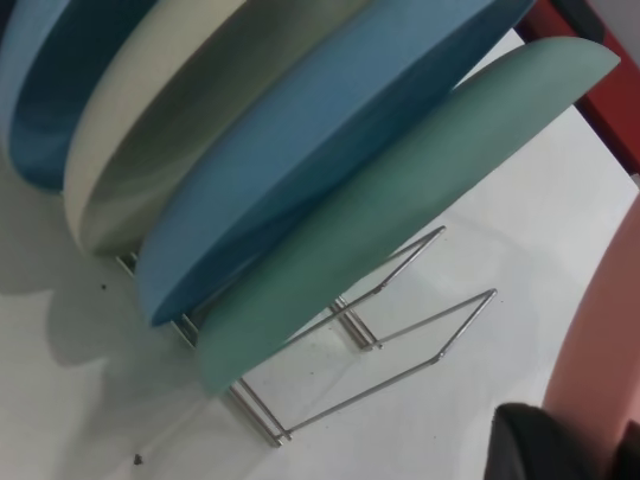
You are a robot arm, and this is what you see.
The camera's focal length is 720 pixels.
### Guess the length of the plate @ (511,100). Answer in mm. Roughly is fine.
158 millimetres.

